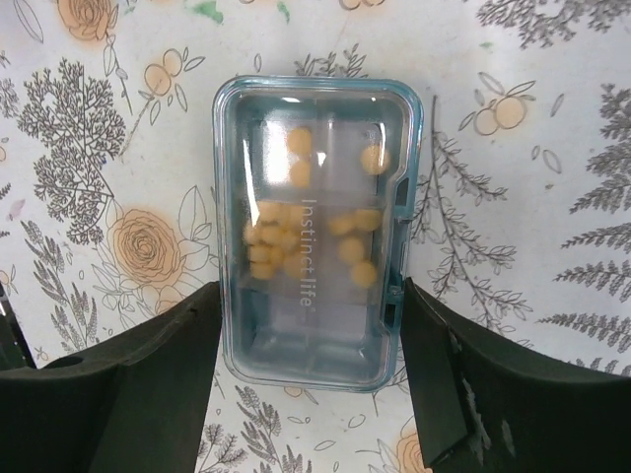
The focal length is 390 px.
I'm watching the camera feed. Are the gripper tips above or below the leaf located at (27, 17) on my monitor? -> The gripper tips appear below the leaf located at (27, 17) in the 2D image.
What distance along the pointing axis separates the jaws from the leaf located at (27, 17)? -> That'd be 9.8 centimetres.
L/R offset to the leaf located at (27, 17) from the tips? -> Roughly 12.3 centimetres to the left for the leaf located at (27, 17).
